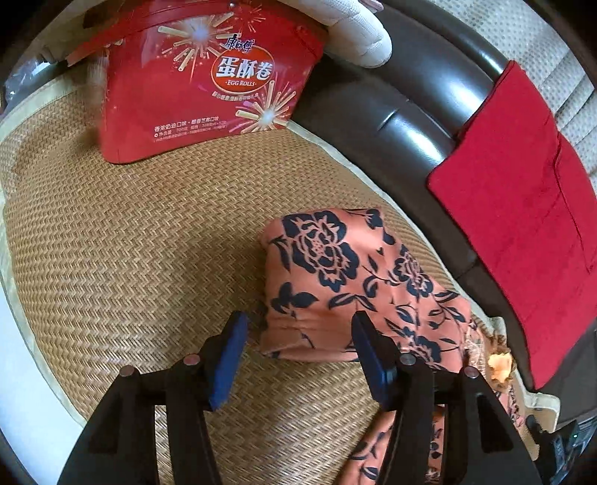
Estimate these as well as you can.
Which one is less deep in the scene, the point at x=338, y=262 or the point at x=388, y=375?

The point at x=388, y=375

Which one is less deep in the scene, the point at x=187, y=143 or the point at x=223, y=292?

The point at x=223, y=292

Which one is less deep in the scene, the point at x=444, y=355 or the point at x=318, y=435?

The point at x=318, y=435

